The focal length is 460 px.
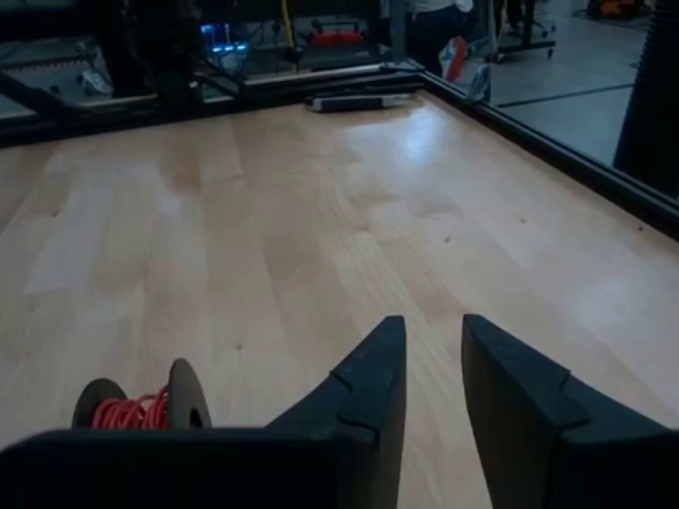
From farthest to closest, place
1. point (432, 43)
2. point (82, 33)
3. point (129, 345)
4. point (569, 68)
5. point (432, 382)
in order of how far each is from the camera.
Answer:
point (569, 68), point (432, 43), point (82, 33), point (129, 345), point (432, 382)

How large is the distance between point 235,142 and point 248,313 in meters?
0.335

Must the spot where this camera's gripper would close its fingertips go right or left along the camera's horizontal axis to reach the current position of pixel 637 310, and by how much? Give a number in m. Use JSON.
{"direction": "right", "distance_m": 0.170}

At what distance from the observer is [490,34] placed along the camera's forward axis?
3.170 m

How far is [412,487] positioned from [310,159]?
1.284 ft

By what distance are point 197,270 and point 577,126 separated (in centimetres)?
296.9

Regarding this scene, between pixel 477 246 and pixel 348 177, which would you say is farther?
pixel 348 177

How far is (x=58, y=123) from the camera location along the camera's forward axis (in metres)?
0.657

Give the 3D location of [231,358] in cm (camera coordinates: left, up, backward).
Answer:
(6.4, -6.2, -28.2)

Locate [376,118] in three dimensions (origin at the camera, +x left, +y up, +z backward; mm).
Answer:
(-52, 185, -622)

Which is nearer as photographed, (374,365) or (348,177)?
(374,365)

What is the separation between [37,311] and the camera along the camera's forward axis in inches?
13.41

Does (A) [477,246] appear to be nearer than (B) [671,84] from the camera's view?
Yes

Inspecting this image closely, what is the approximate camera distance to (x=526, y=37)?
4.286 metres

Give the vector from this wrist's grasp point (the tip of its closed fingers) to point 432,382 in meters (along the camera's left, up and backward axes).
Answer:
(-0.029, -0.052, -0.142)

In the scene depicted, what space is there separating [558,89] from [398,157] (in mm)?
3477

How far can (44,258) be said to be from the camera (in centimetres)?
40.0

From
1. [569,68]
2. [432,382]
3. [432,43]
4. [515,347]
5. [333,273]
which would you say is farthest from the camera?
[569,68]

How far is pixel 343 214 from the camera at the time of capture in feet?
1.359

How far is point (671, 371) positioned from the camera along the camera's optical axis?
234 millimetres

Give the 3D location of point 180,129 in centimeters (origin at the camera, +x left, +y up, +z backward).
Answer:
(21.3, 17.0, -64.7)

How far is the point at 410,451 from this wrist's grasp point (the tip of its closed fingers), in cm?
13.4

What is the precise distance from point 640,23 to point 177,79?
19.935 feet

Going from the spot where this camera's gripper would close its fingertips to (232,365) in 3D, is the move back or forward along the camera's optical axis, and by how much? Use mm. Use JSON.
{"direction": "forward", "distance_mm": 170}

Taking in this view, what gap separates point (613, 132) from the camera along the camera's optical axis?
262.5 centimetres

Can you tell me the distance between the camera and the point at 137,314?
0.326 meters

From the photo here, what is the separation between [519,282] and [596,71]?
424.2 cm
